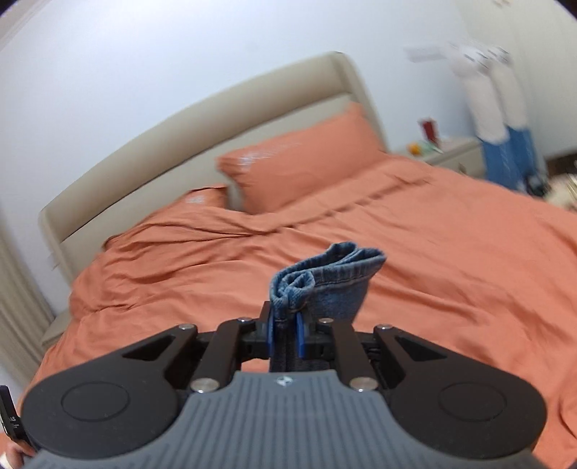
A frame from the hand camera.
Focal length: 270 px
<question>Find a beige headboard. Give the pixel, then the depth in cm.</question>
<answer>column 202, row 144, 110 cm</answer>
<question>Where in the image can you see a nightstand?</question>
<answer>column 446, row 150</answer>
<question>Quick one: depth of the surface at column 101, row 257? No need to be exact.</question>
<answer>94 cm.</answer>
